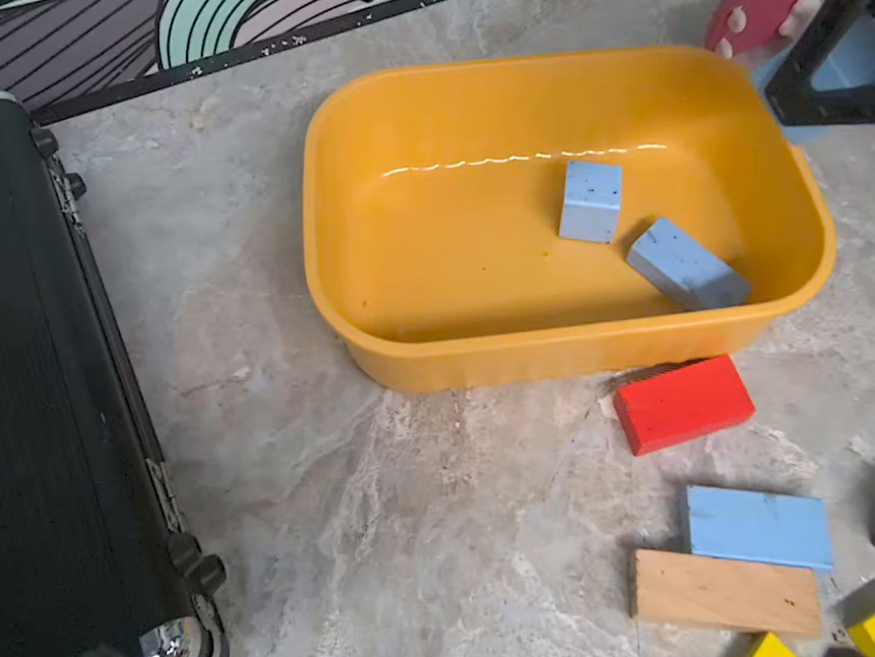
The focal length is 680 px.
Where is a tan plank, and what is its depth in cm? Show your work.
Position in the image: (694, 591)
Edges: (636, 584), (818, 603)
Span in the image = √((818 − 636)² + (603 − 584)²) = 183 px
Actual span ≈ 7.5 cm
Distance = focal length × actual span ÷ span in the image = 680 × 7.5 ÷ 183 = 27.9 cm
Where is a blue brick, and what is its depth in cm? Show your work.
Position in the image: (755, 528)
Edges: (689, 520), (829, 536)
Span in the image = √((829 − 689)² + (536 − 520)²) = 141 px
Actual span ≈ 6.1 cm
Distance = focal length × actual span ÷ span in the image = 680 × 6.1 ÷ 141 = 29.4 cm
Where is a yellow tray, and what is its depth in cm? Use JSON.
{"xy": [456, 294], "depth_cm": 37.2}
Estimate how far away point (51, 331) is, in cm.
28.7
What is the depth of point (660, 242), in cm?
37.1
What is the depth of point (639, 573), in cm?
28.9
